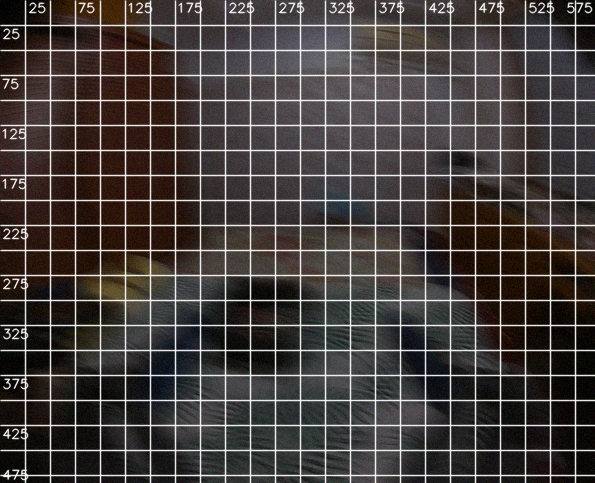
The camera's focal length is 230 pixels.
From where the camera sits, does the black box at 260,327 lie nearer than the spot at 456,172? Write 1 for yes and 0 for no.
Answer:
1
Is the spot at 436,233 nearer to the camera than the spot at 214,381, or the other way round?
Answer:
the spot at 214,381
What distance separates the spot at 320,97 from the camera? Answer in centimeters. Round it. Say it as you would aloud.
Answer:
one hundred seventy-five centimetres
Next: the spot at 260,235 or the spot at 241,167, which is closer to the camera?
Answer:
the spot at 260,235
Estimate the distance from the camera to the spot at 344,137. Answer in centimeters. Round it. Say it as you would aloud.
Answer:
one hundred eighty-nine centimetres
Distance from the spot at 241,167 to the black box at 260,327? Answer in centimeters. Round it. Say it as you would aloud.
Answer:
two hundred nine centimetres
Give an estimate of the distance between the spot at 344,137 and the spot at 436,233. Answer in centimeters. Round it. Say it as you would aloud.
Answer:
one hundred twenty-seven centimetres
